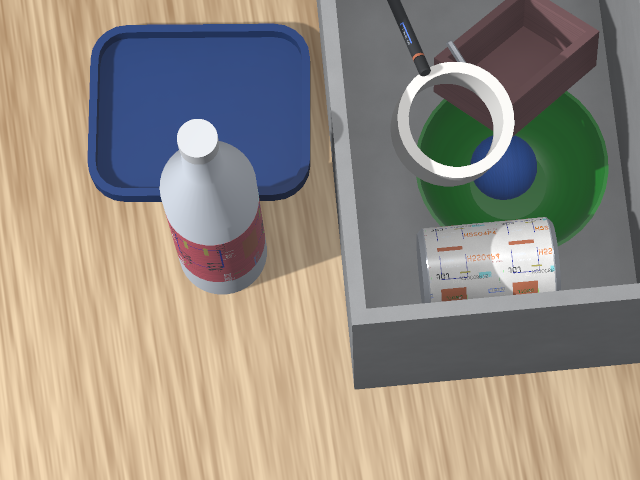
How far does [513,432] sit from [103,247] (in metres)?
0.385

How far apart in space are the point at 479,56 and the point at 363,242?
18.7 centimetres

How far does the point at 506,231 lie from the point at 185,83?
343mm

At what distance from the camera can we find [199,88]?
2010 mm

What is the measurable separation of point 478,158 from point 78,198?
34.9 centimetres

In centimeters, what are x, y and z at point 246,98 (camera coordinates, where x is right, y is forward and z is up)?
(-6.4, 200.7, 12.4)

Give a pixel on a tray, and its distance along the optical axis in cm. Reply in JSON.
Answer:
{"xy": [523, 57], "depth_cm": 195.5}

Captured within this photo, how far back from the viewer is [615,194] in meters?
1.974

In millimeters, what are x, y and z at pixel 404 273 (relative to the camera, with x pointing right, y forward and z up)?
(72, 1959, -29)

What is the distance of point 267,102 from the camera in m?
2.005

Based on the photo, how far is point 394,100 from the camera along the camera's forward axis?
2003 millimetres

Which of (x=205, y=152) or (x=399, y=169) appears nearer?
(x=205, y=152)

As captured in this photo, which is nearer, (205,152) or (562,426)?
(205,152)

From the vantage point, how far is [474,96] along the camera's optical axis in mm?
1896

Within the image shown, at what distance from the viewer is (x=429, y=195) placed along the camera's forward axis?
193.7 centimetres

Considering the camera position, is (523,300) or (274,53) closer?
(523,300)

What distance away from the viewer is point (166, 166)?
179.1cm

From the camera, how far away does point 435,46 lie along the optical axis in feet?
6.615
